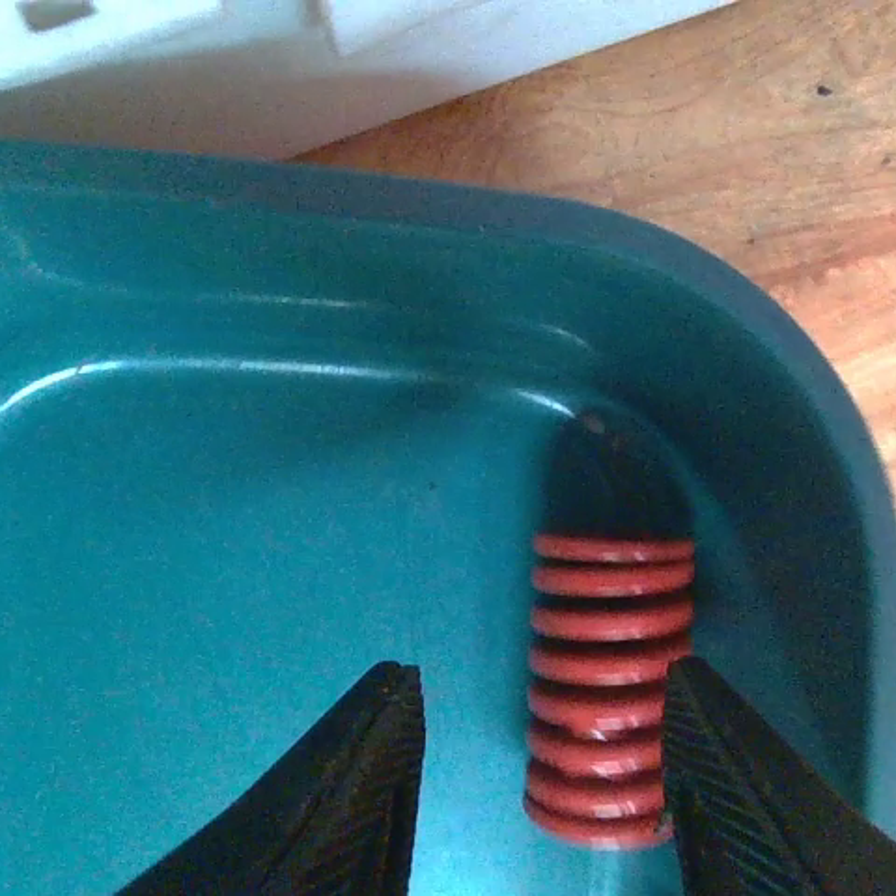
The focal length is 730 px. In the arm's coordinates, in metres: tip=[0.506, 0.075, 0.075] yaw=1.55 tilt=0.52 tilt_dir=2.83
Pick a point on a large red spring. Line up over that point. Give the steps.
Large red spring: pixel (613, 615)
Where the gripper would land: (509, 617)
Gap right in the image ≈ 0.015 m
Gap up in the image ≈ 0.004 m
Image right, in the arm's axes = (cos(yaw), sin(yaw)) = (cos(1.55), sin(1.55)) = (0.021, 1.000)
Image up, in the arm's axes = (-sin(yaw), cos(yaw)) = (-1.000, 0.021)
Move = gap right · image right + gap up · image up = 0.015 · (0.021, 1.000) + 0.004 · (-1.000, 0.021) = (-0.004, 0.015) m
Target = tip + move = (0.506, 0.075) + (-0.004, 0.015) = (0.502, 0.090) m
Length of the move = √((-0.004)² + 0.015²) = 0.016 m
Lined up before the move (within 0.02 m)? 0.016 < 0.02, so yes
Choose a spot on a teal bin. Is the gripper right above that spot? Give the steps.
Teal bin: pixel (260, 400)
Where the gripper would land: (509, 617)
Gap right in the image ≈ -0.048 m
Gap up in the image ≈ 0.043 m
Image right, in the arm's axes = (cos(yaw), sin(yaw)) = (cos(1.55), sin(1.55)) = (0.021, 1.000)
Image up, in the arm's axes = (-sin(yaw), cos(yaw)) = (-1.000, 0.021)
Move = gap right · image right + gap up · image up = -0.048 · (0.021, 1.000) + 0.043 · (-1.000, 0.021) = (-0.044, -0.047) m
Target = tip + move = (0.506, 0.075) + (-0.044, -0.047) = (0.462, 0.028) m
Length of the move = √((-0.044)² + (-0.047)²) = 0.064 m
Lined up (within 0.02 m)? 0.064 ≥ 0.02, so no
